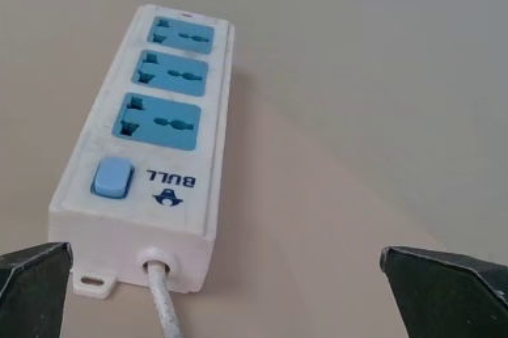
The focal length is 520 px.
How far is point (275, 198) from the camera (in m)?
0.250
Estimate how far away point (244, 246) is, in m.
0.223
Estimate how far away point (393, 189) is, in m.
0.272
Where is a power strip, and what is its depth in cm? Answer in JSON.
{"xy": [135, 199], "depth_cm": 18.5}
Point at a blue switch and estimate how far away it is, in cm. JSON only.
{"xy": [111, 180], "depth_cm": 18.4}
